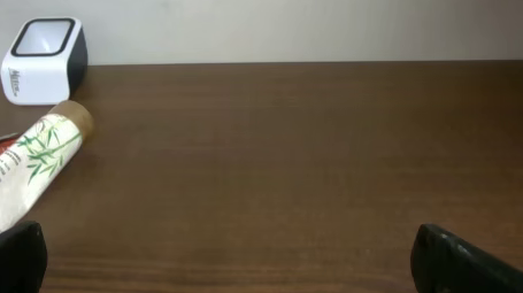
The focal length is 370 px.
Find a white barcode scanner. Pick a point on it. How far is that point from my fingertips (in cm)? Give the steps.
Where the fingertips would meet: at (225, 242), depth ≈ 9.5 cm
White barcode scanner: at (44, 62), depth ≈ 49.1 cm
Forward = object depth - fingertip depth = 49.1 - 9.5 = 39.6 cm
Right of the fingertips ≈ -24.1 cm
Down from the fingertips ≈ -9.1 cm
Distance = √(forward² + right² + down²) = √(39.6² + (-24.1)² + (-9.1)²) = 47.2 cm
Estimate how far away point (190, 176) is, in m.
0.377
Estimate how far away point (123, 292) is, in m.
0.266
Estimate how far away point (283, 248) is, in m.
0.298
